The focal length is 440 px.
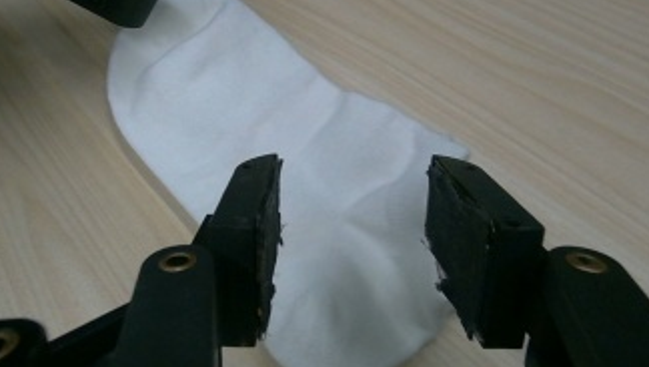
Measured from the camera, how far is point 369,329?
0.466 ft

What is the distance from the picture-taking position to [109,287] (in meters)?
0.15

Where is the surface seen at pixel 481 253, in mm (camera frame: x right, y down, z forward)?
(27, 12, 75)

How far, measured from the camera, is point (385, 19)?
0.697 ft

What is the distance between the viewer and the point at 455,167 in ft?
0.31

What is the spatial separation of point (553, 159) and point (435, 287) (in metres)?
0.07

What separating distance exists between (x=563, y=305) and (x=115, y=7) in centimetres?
19.2

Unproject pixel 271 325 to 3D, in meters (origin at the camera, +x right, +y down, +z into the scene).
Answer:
(-0.018, 0.047, 0.144)

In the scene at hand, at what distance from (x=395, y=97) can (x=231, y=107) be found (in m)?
0.07

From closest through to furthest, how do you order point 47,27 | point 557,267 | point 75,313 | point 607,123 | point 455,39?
point 557,267 < point 75,313 < point 607,123 < point 455,39 < point 47,27

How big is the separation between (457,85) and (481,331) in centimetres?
13.5

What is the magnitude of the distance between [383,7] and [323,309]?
0.15 metres

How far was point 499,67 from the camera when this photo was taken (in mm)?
193

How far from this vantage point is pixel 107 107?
0.20 metres

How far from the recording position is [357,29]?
0.21 meters

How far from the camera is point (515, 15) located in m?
0.21

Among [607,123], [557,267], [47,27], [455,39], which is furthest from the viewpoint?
[47,27]

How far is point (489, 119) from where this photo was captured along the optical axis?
0.589 feet

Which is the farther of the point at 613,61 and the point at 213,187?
the point at 613,61

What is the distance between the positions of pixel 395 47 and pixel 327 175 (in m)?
0.08

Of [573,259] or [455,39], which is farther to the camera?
[455,39]

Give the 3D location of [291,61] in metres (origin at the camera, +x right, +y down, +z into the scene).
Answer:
(-0.015, -0.054, 0.189)

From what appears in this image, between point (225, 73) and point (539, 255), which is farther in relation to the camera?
point (225, 73)
